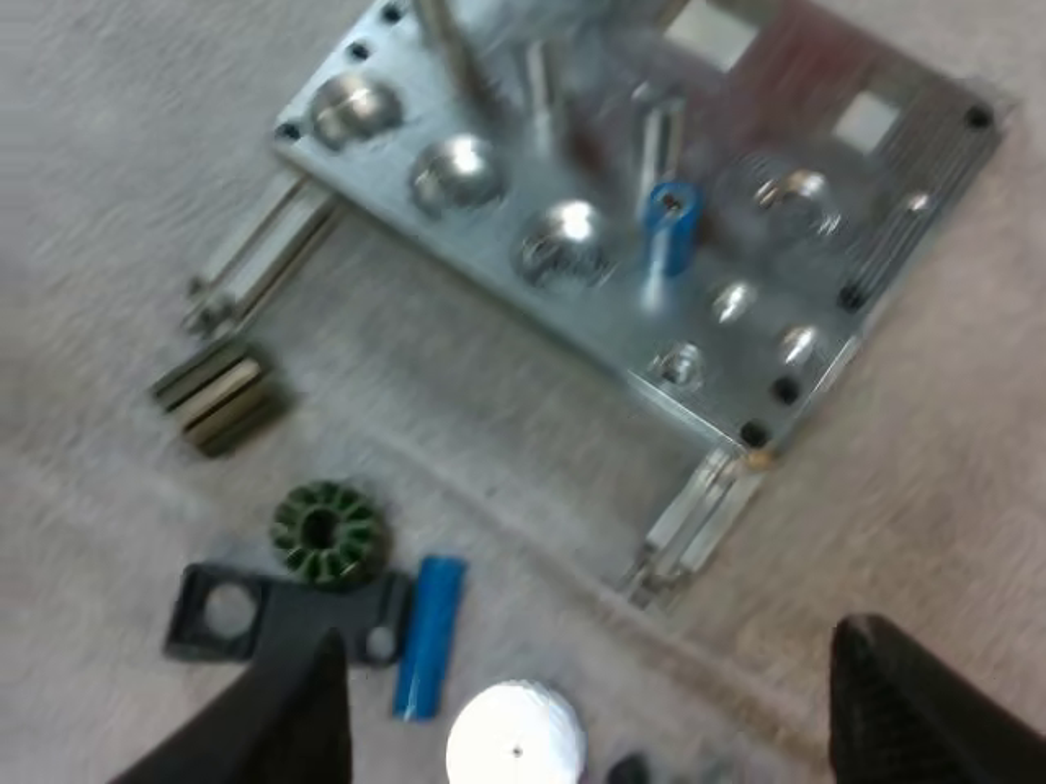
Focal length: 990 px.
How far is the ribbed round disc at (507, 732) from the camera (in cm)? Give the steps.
Real size ~ 4.9 cm
Edge pixels: (451, 732), (582, 732)
Size in the image = 582 - 451 = 131 px
Distance = focal length * real size / size in the image = 990 * 4.9 / 131 = 37.0 cm
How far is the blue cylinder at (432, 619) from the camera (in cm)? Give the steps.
Real size ~ 6.4 cm
Edge pixels: (412, 720), (445, 557)
Size in the image = sqrt((445 - 412)**2 + (720 - 557)**2) = 166 px
Distance = focal length * real size / size in the image = 990 * 6.4 / 166 = 38.2 cm
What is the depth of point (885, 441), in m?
0.423
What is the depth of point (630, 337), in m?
0.381
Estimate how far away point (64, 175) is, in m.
0.472
